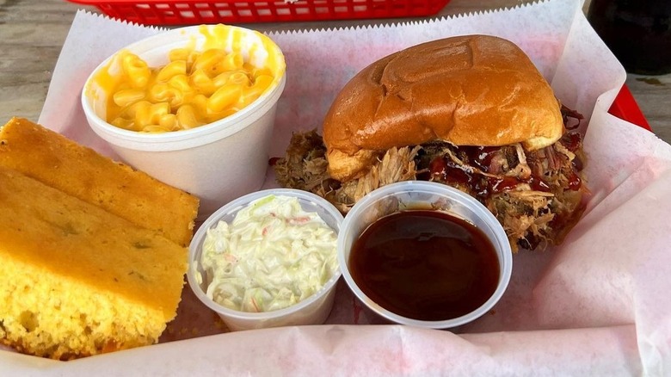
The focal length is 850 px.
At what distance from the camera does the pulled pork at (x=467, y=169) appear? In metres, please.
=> Close to 0.337 m.
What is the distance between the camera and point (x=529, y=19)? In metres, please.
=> 0.381 m.
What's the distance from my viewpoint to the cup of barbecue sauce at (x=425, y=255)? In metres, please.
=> That's 0.317 m.
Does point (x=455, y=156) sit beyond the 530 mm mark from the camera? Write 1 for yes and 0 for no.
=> 0
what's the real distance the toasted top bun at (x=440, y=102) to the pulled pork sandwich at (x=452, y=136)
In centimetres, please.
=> That's roughly 1.5 cm.
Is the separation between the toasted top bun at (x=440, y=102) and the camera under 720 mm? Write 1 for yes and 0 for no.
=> 1
